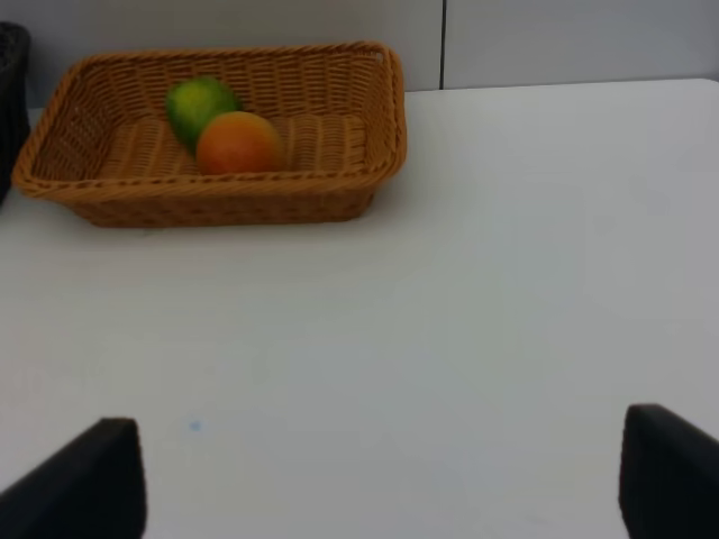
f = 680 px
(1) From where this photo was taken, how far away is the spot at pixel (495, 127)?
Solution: I'd say 0.626 m.
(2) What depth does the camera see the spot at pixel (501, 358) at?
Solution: The camera is 0.454 m from the spot at pixel (501, 358).
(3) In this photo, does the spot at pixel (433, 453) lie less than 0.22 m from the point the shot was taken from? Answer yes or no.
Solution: no
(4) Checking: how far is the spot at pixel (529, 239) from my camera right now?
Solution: Approximately 0.527 m.
